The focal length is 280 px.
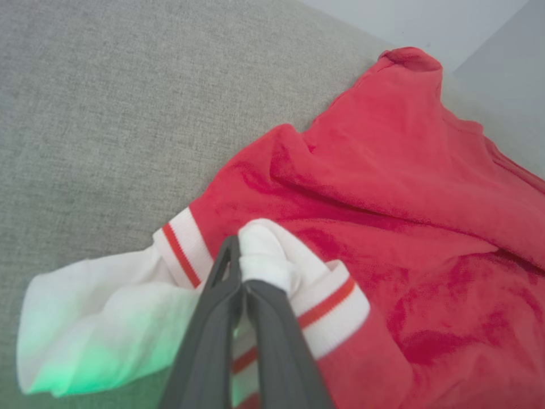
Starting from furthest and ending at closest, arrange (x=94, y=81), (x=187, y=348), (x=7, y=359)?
(x=94, y=81)
(x=7, y=359)
(x=187, y=348)

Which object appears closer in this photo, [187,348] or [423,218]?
[187,348]

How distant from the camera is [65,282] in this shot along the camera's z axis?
0.288 ft

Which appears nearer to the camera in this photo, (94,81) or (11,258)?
(11,258)

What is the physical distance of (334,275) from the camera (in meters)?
0.088

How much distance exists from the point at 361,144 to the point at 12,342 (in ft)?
0.628

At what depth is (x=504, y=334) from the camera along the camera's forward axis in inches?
6.49

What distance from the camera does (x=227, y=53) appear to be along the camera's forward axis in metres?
0.177

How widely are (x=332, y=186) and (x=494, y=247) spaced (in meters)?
0.129

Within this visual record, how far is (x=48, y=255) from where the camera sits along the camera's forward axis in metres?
0.099

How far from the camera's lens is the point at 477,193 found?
19.1 centimetres

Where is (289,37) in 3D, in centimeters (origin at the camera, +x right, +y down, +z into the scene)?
(1.3, -12.9, 21.1)

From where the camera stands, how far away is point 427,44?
1.933 feet

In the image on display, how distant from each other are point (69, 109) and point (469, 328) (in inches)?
9.26

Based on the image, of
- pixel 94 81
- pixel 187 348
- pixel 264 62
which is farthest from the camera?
pixel 264 62

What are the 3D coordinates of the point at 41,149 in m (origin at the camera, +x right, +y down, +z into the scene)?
(-0.102, -0.024, 0.111)

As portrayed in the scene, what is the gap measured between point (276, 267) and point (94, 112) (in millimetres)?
117

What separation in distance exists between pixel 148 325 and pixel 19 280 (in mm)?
56

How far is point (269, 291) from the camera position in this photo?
0.243ft

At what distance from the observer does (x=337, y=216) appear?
149mm

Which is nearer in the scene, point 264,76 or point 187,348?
point 187,348

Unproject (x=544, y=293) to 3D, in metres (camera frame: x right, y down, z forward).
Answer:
(0.187, 0.062, 0.198)

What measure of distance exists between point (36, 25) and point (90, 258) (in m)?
0.139
